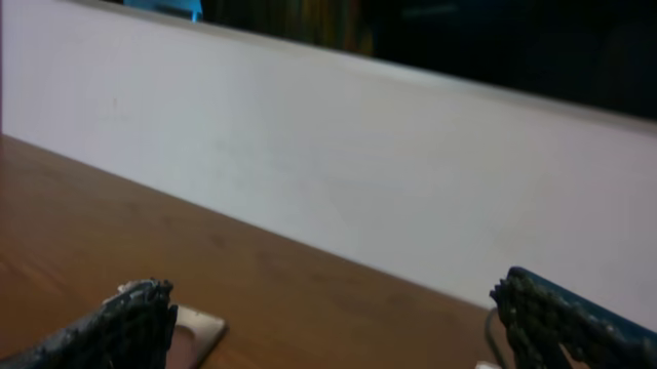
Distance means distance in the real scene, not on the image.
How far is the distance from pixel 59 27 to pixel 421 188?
2.862ft

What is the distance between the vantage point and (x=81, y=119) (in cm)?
77.5

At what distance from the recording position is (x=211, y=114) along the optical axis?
685mm

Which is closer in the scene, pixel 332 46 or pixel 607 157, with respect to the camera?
pixel 607 157

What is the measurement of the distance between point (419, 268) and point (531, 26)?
0.480m

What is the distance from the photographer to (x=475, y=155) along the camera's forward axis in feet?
1.863

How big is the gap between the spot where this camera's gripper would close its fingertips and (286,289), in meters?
0.433

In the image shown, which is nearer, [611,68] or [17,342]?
[17,342]

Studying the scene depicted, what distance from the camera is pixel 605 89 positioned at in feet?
1.853

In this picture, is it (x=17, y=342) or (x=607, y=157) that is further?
(x=607, y=157)

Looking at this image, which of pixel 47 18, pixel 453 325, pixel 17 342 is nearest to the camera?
pixel 17 342

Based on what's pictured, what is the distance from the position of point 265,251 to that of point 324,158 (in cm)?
20.5

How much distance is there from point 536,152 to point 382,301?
1.152 feet

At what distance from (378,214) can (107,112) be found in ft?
2.127

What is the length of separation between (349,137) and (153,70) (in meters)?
0.448

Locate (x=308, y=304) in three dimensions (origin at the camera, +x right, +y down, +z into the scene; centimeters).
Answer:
(-2.4, 17.6, 48.1)

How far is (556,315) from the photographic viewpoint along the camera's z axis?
0.228 feet

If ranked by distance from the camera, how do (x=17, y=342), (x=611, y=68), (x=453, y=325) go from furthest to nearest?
(x=611, y=68), (x=453, y=325), (x=17, y=342)

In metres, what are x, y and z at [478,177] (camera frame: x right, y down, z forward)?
(0.264, -0.009, 0.572)

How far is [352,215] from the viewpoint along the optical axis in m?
0.644

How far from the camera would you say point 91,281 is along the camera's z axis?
421mm

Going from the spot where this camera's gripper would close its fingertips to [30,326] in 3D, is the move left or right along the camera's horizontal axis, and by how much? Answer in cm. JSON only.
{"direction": "left", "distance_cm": 30.1}

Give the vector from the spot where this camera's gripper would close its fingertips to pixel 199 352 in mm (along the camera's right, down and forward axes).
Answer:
(-135, 147, 260)

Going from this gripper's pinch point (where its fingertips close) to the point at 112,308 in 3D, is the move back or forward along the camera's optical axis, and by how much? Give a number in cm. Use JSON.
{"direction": "back", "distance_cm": 1.7}

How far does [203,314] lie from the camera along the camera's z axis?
40.3 centimetres

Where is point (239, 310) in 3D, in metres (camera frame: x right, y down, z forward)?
(-0.112, 0.166, 0.435)

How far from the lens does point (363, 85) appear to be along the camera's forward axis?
1.962 ft
